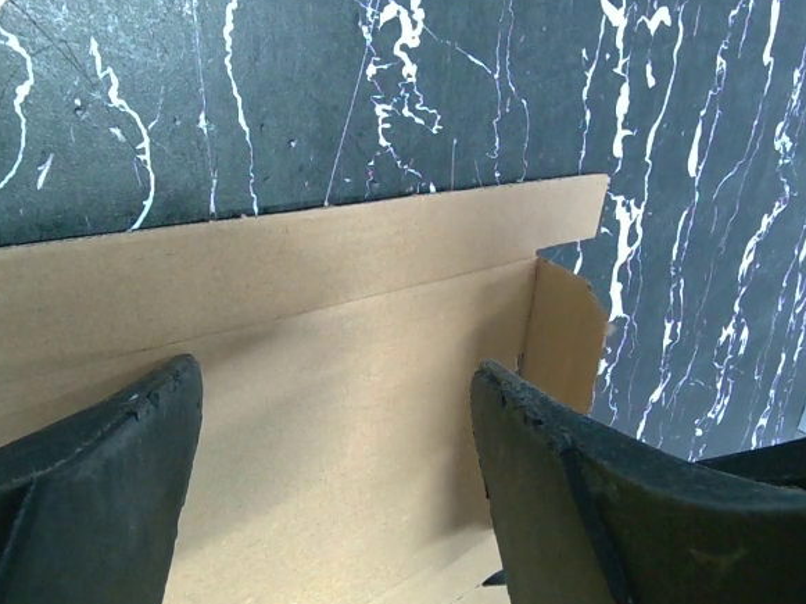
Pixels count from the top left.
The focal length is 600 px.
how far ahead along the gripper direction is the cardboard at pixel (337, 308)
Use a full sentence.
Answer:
The cardboard at pixel (337, 308) lies ahead of the gripper tips, along the gripper axis, by 2.7 cm.
